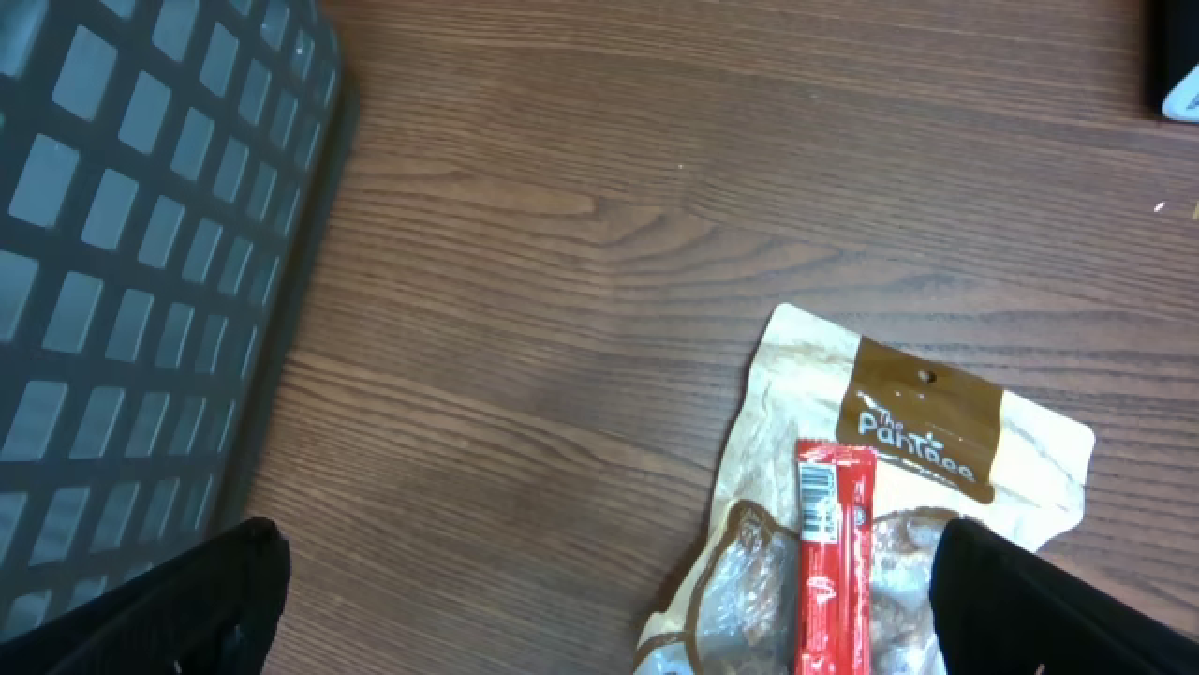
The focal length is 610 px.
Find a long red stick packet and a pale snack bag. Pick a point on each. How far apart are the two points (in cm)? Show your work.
Long red stick packet: at (834, 465), depth ≈ 26.4 cm
Pale snack bag: at (984, 458), depth ≈ 26.8 cm
Offset across the image ≈ 6.9 cm
Depth offset = 26.8 - 26.4 = 0.4 cm
Distance = sqrt(offset across the image^2 + depth offset^2) = sqrt(6.9^2 + 0.4^2) = 6.9 cm
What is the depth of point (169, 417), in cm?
25.2
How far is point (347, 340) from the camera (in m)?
0.342
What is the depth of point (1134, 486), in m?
0.275
